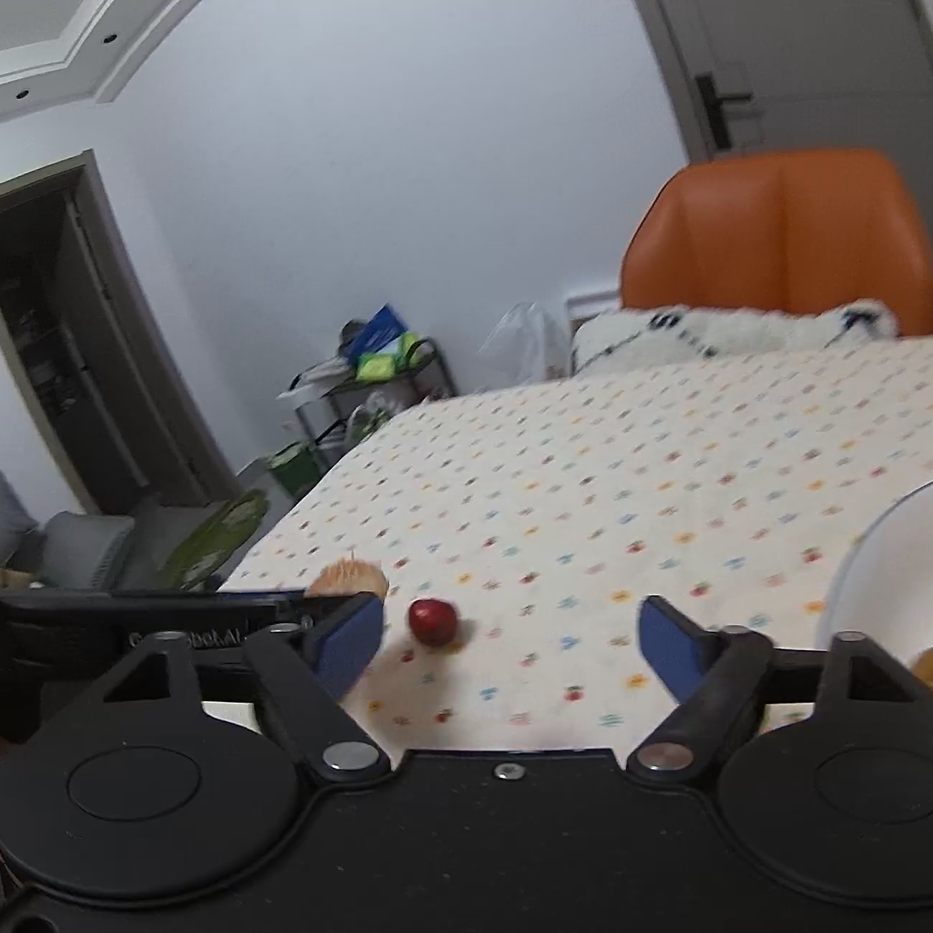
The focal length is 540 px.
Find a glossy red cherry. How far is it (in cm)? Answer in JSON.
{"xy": [433, 621], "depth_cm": 23.9}
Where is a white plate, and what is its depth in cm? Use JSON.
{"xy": [925, 517], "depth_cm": 16.6}
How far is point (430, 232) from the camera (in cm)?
169.6
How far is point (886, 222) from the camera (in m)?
0.466
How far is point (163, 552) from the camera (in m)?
2.365
